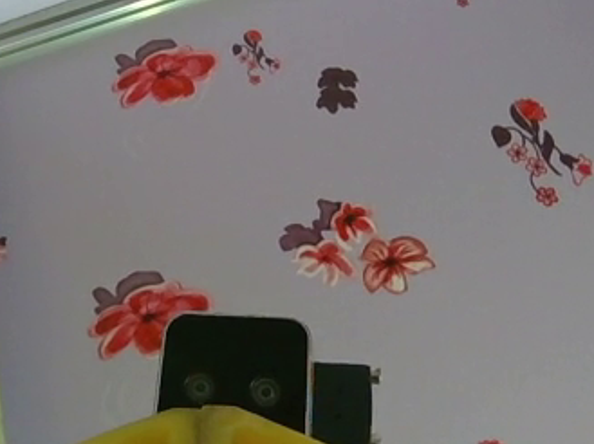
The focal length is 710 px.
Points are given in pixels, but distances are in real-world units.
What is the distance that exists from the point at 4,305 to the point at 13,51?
302 mm

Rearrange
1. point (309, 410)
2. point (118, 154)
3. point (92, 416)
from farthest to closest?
1. point (118, 154)
2. point (92, 416)
3. point (309, 410)

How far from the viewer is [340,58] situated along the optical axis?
78.5 cm

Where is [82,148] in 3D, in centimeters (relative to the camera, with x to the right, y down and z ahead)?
(-23.6, -8.0, 75.3)

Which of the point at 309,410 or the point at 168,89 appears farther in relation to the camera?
the point at 168,89

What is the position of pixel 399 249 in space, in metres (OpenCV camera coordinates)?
(0.096, 0.026, 0.711)

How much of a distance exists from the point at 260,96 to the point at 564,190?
316mm

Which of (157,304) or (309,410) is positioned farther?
(157,304)

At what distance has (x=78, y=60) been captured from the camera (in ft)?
2.599

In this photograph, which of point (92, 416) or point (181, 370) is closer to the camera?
point (181, 370)

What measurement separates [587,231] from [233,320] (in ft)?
1.923

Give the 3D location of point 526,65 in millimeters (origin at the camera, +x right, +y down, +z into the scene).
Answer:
(237, -165, 776)

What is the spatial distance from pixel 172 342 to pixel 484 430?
0.515 m

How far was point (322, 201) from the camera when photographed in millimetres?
728

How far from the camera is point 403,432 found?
653mm

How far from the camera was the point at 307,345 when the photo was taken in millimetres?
201

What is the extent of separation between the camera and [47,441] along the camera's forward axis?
0.645m

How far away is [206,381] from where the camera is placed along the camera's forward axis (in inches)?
7.67

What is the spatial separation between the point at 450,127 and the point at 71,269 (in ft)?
1.363

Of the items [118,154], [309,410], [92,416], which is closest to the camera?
[309,410]

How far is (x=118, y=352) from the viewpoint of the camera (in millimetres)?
675

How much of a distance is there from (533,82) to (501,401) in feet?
1.075

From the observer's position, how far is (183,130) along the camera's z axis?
29.85 inches
